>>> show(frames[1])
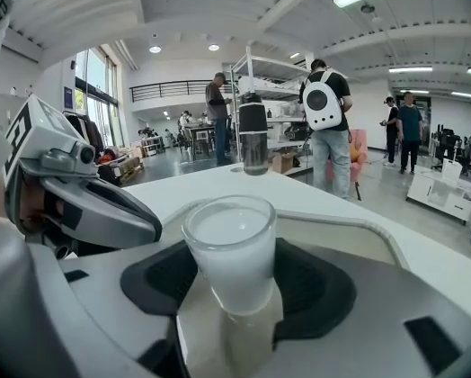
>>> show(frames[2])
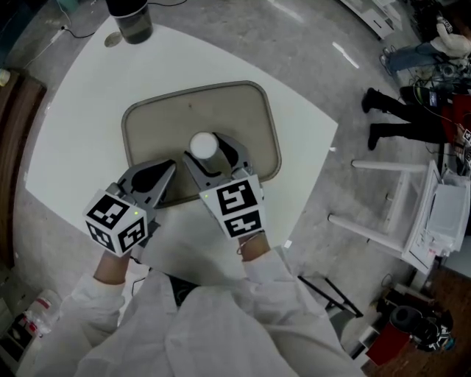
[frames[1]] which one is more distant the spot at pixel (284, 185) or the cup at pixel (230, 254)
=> That would be the spot at pixel (284, 185).
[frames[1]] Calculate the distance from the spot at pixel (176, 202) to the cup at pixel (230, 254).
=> That's roughly 29.7 centimeters.
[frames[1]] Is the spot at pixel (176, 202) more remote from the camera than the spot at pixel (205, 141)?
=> No.
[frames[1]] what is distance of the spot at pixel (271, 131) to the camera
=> 185.8 centimeters, roughly.
